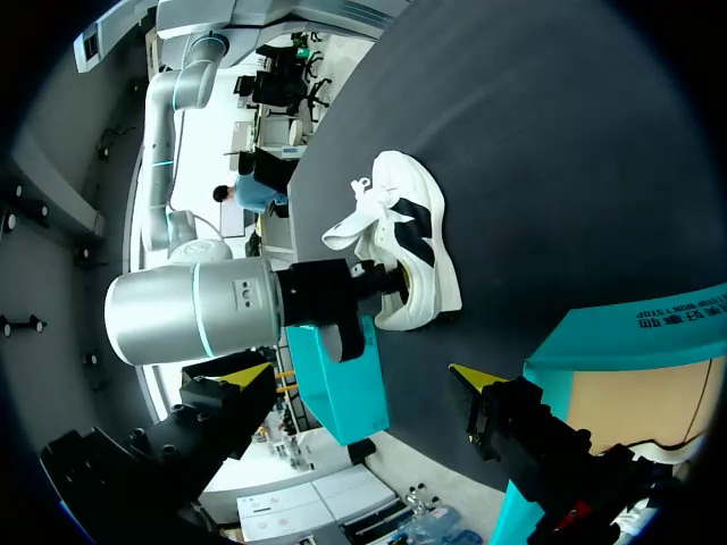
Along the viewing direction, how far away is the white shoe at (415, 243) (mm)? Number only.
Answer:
305
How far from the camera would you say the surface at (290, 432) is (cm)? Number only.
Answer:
258.4
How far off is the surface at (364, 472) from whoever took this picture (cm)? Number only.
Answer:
243.1
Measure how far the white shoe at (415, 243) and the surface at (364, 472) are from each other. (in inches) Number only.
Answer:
133.7
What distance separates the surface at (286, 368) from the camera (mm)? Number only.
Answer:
3058
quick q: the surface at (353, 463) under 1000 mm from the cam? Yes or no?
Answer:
no
